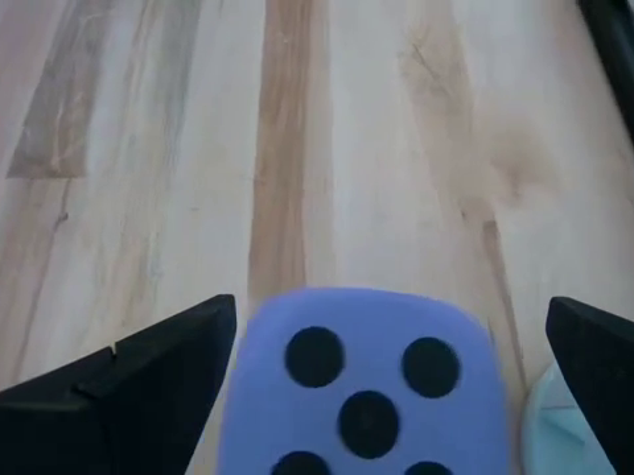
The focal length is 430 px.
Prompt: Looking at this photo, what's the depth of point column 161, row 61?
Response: 0.278 m

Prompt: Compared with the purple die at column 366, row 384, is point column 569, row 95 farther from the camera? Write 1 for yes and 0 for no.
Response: 1

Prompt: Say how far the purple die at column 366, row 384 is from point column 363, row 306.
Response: 0.022 m

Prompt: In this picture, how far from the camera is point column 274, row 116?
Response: 0.259 m

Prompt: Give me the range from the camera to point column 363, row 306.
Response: 0.127 m

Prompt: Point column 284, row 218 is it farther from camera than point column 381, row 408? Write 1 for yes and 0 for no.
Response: 1

